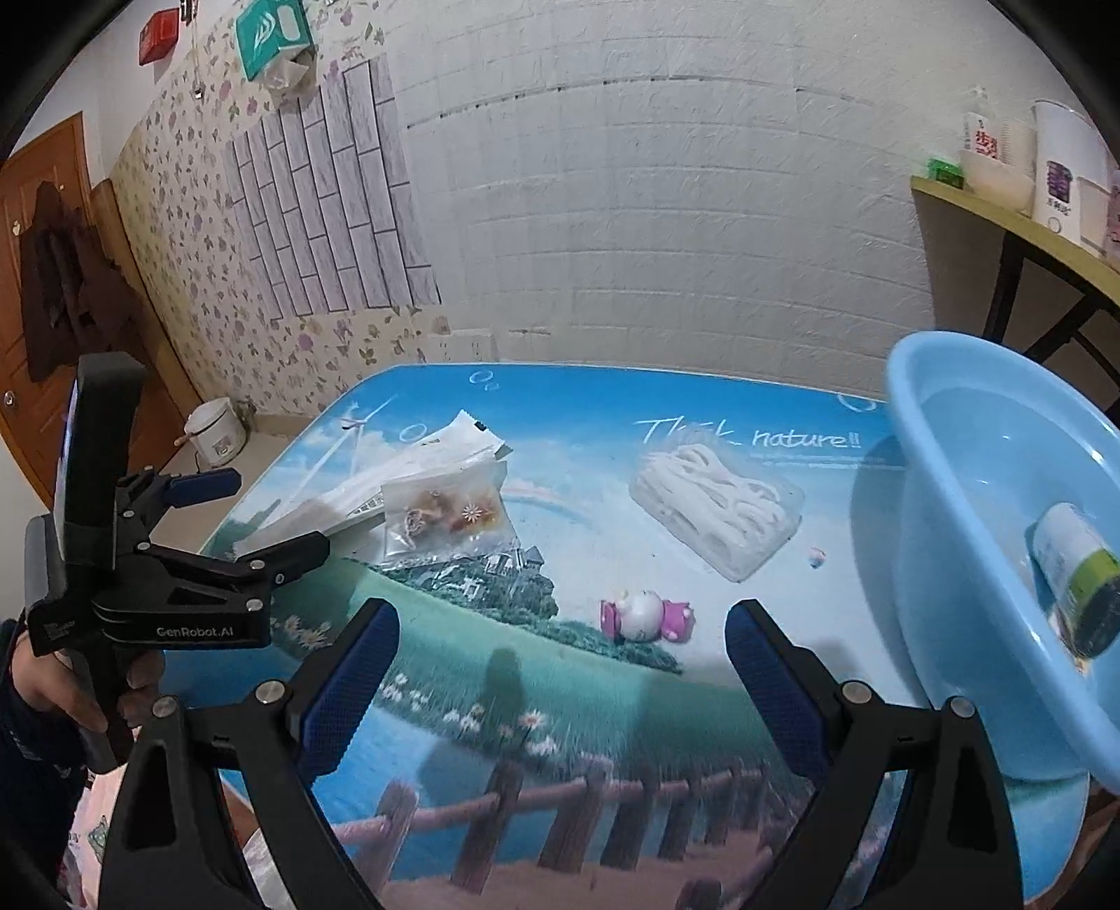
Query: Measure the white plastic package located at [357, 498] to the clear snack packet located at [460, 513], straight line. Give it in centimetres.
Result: about 7.1 cm
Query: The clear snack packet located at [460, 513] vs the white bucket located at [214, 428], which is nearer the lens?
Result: the clear snack packet
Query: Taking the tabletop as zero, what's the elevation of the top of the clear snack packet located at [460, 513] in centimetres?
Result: about 1.7 cm
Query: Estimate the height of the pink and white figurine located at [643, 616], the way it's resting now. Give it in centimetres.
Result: about 2.4 cm
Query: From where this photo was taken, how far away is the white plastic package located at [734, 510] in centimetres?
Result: about 18.5 cm
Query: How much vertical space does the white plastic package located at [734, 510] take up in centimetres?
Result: about 2.1 cm
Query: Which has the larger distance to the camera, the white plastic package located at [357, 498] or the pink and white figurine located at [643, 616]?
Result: the white plastic package
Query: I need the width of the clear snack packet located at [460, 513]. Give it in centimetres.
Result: about 6.4 cm
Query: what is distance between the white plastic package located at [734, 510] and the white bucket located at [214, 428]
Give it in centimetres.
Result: about 180.3 cm
